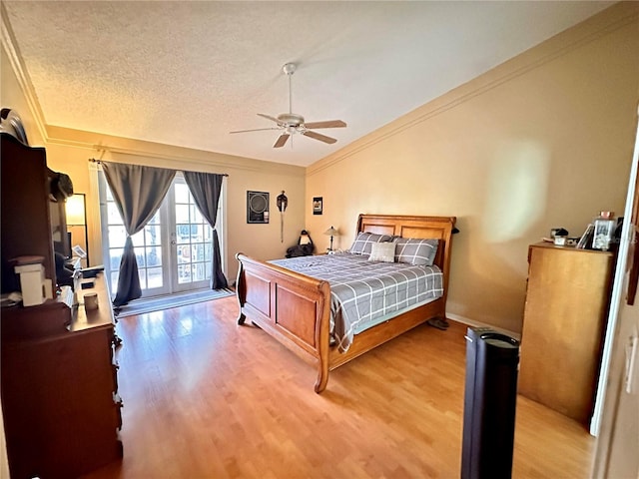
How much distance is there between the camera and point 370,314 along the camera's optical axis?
8.08ft

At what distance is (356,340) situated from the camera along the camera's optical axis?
7.98 feet

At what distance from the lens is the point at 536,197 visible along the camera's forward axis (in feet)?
9.26

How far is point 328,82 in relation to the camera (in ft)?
9.27

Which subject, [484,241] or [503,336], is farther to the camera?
[484,241]

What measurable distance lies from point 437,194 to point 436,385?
93.7 inches

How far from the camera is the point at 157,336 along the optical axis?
2.99 metres

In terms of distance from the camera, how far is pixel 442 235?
3.52 meters

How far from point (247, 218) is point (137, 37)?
3.24 meters

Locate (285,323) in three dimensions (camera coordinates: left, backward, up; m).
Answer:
(0.33, -2.60, -0.81)

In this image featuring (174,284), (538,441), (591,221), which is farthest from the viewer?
(174,284)

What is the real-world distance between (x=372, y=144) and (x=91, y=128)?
3861 millimetres

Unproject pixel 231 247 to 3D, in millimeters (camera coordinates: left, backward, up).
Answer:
(1601, -4898, -154)

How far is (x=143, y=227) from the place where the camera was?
394cm

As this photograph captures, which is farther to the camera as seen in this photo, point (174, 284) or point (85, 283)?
point (174, 284)

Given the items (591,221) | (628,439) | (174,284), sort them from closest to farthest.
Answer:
1. (628,439)
2. (591,221)
3. (174,284)

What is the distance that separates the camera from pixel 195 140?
155 inches

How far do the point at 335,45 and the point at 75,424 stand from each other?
3114mm

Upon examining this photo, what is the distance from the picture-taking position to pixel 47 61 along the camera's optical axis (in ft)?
6.95

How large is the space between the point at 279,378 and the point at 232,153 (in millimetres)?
3699

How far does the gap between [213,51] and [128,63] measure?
0.72m

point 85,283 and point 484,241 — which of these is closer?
point 85,283

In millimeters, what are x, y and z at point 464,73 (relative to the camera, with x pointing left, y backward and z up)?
(-1628, -3029, 1863)
